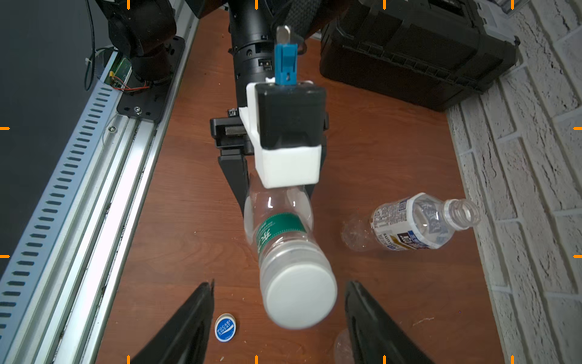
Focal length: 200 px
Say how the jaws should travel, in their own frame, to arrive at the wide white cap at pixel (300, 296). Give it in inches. right by 0.4 inches / down by 0.2 inches / forward by 0.1 inches
